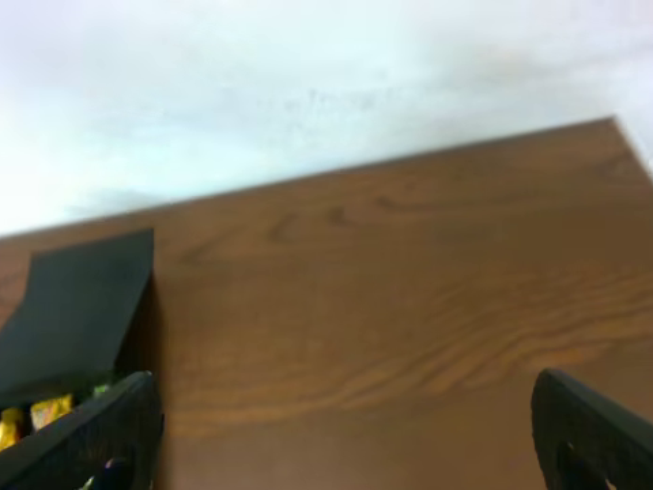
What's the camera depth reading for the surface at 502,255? 59.4cm
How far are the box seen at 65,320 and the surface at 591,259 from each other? 70.9cm
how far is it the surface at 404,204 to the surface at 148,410 59.2cm
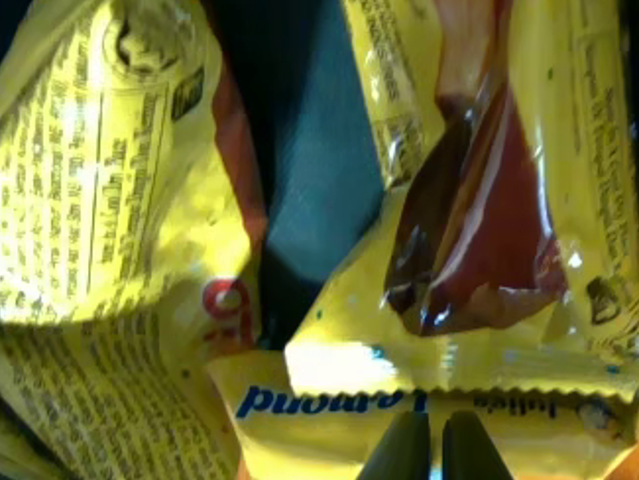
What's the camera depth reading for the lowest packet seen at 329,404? 9.8cm
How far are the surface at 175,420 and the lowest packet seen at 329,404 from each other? 2.2cm
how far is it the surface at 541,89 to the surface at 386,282 3.3cm
